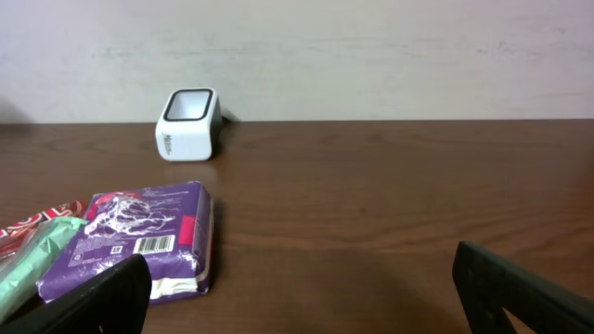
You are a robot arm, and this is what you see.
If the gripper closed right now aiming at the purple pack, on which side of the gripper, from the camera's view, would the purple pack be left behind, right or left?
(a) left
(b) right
(a)
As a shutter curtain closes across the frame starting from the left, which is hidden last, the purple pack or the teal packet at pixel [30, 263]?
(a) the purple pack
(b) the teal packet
(a)
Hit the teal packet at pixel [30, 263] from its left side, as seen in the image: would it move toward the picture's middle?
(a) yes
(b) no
(a)
